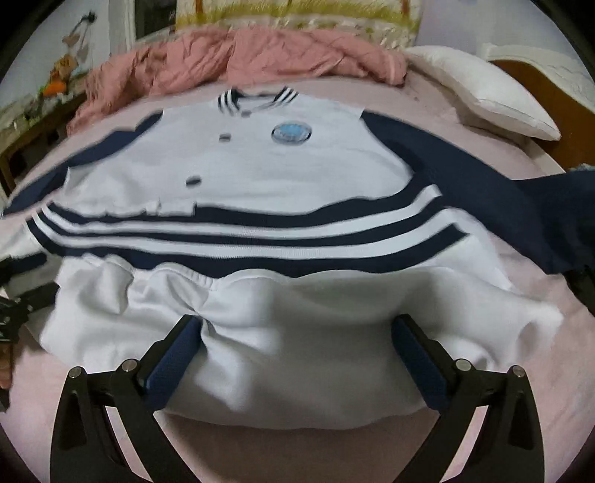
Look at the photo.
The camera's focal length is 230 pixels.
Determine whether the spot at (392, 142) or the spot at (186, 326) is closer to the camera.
spot at (186, 326)
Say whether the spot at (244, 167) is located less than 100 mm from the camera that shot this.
No.
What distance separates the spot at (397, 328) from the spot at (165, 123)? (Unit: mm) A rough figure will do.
534
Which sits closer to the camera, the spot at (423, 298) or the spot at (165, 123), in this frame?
spot at (423, 298)
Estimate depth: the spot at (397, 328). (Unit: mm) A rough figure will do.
96
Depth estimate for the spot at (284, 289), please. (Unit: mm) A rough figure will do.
104
